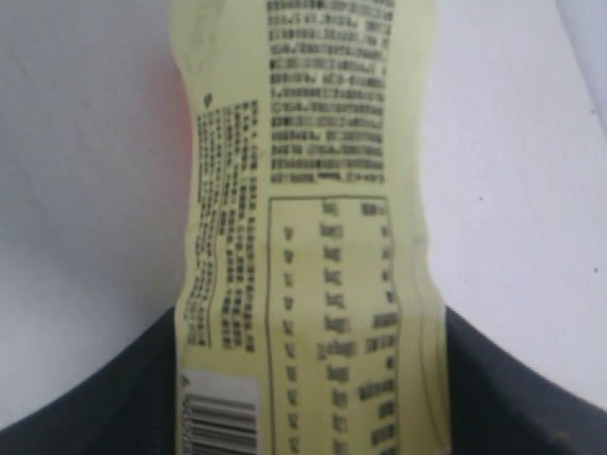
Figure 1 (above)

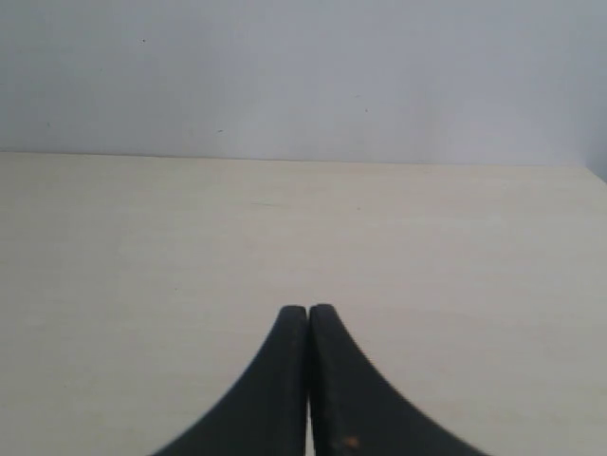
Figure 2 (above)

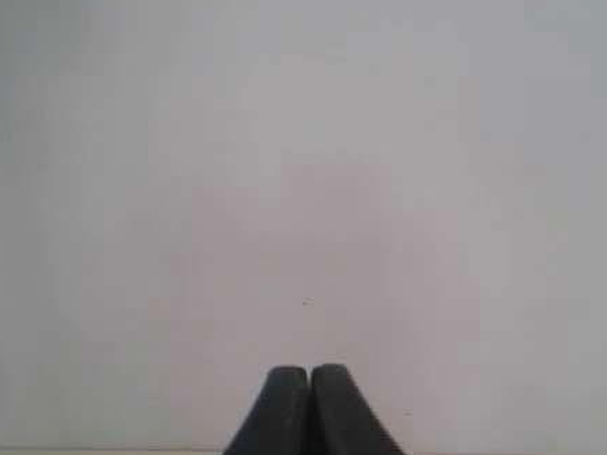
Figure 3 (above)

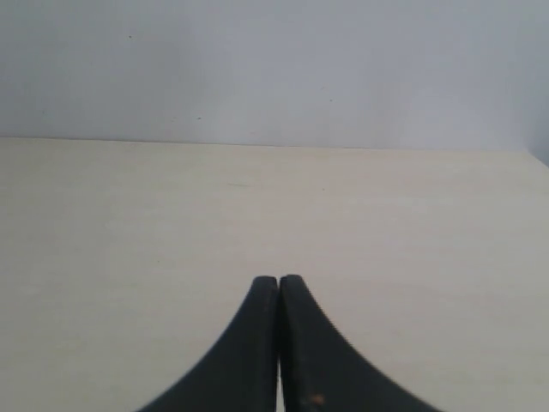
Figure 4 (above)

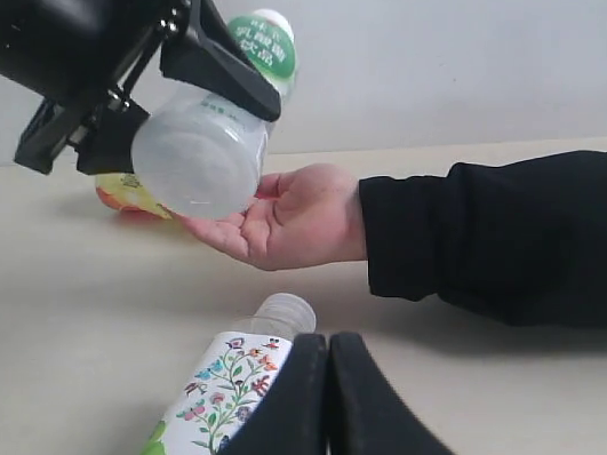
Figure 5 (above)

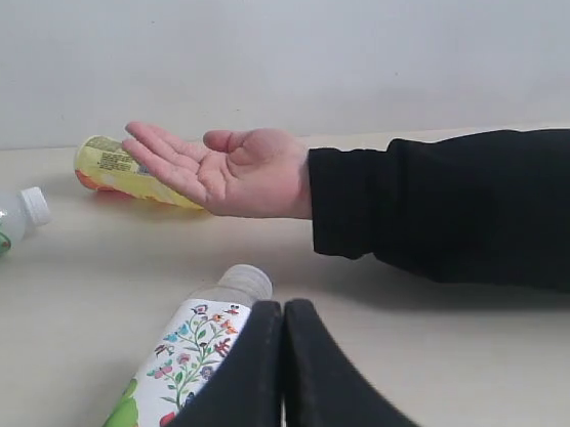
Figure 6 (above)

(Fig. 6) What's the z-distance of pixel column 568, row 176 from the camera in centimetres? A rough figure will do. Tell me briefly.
Depth: 31 cm.
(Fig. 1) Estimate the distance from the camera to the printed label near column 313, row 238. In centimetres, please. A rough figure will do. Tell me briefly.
Estimated at 8 cm.
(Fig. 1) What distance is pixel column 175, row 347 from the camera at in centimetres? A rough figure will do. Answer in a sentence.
Pixel column 175, row 347 sits about 9 cm away.
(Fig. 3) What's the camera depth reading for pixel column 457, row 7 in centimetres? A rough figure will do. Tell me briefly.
Estimated at 56 cm.
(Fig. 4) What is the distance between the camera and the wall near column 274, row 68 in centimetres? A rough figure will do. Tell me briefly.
Close to 63 cm.
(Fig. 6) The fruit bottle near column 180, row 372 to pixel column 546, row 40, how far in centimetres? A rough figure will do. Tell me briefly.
Close to 57 cm.
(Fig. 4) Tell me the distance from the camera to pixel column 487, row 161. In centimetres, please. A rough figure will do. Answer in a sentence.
I'd estimate 67 cm.
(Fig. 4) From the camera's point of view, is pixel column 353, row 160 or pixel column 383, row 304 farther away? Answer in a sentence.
Pixel column 353, row 160 is farther.
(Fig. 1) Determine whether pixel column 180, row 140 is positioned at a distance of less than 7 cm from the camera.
no
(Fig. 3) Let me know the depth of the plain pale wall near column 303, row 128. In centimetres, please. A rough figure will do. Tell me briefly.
62 cm.
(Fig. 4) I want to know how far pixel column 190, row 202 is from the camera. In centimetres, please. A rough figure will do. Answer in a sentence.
The camera is 54 cm from pixel column 190, row 202.
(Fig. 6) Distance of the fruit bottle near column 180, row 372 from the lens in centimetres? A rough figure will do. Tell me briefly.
Close to 28 cm.
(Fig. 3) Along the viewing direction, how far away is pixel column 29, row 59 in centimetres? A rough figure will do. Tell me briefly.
Somewhere near 65 cm.
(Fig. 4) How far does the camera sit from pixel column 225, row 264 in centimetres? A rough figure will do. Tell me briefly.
Somewhere near 43 cm.
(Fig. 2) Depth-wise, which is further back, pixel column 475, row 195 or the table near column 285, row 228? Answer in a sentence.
I'd go with pixel column 475, row 195.
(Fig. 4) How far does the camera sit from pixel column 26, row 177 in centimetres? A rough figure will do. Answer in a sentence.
It's roughly 58 cm from the lens.
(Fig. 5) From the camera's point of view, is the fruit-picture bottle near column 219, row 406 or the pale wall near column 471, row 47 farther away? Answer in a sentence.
The pale wall sits farther back.
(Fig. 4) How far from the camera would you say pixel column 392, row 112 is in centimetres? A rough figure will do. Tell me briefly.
Around 66 cm.
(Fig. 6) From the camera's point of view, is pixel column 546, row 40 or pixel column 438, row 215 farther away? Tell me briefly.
Pixel column 546, row 40, I'd say.
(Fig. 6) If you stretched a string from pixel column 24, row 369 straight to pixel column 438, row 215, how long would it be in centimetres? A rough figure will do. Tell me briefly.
About 31 cm, straight-line.
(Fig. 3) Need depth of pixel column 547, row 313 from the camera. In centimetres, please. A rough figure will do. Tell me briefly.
Looks like 62 cm.
